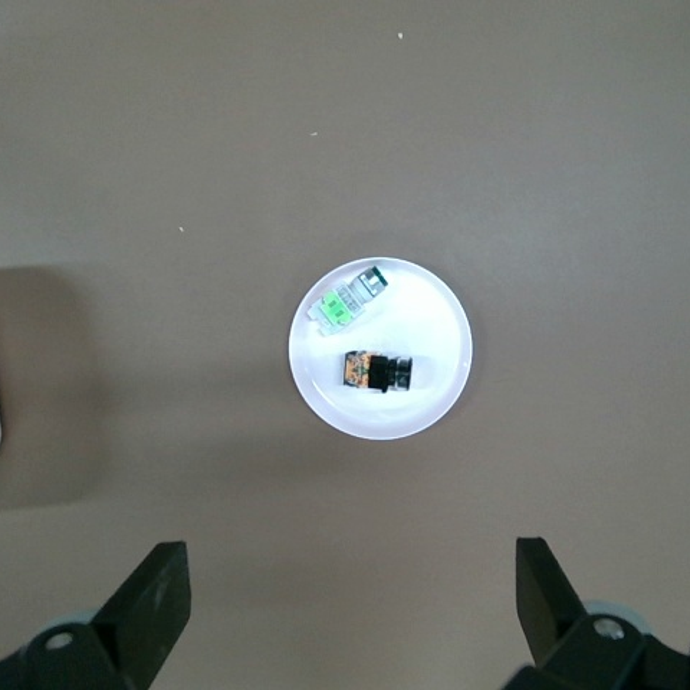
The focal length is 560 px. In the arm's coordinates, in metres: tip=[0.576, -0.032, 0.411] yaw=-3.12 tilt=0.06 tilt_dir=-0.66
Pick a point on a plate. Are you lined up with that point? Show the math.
Plate: pixel (419, 322)
Going straight down, the gripper lands at: (391, 376)
Error right in the image: about 0.028 m
Error up in the image: about 0.052 m
Image right, in the arm's axes = (cos(yaw), sin(yaw)) = (cos(-3.12), sin(-3.12)) = (-1.000, -0.022)
Image up, in the arm's axes = (-sin(yaw), cos(yaw)) = (0.022, -1.000)
Move = error right * image right + error up * image up = 0.028 * (-1.000, -0.022) + 0.052 * (0.022, -1.000) = (-0.027, -0.053) m
Goal = tip + move = (0.576, -0.032) + (-0.027, -0.053) = (0.549, -0.085) m
Distance to move = sqrt((-0.027)^2 + (-0.053)^2) = 0.059 m
Lined up (within 0.02 m)? 0.059 >= 0.02, so no
